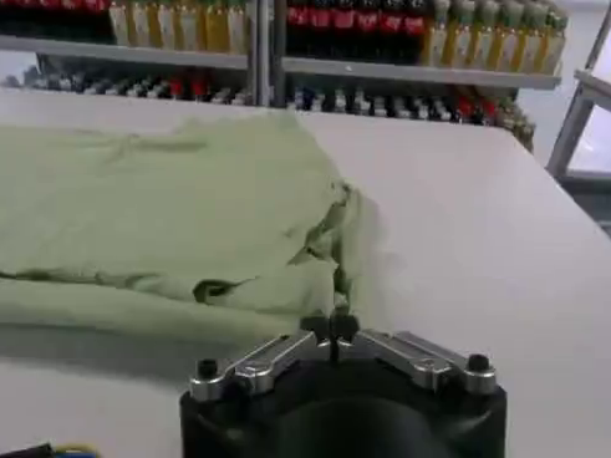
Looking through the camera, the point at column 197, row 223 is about 35 cm away.
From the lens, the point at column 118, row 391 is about 23 cm away.
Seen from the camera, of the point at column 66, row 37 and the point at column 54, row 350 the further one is the point at column 66, row 37.
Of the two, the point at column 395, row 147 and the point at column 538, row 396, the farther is the point at column 395, row 147.
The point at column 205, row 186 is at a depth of 42 cm.
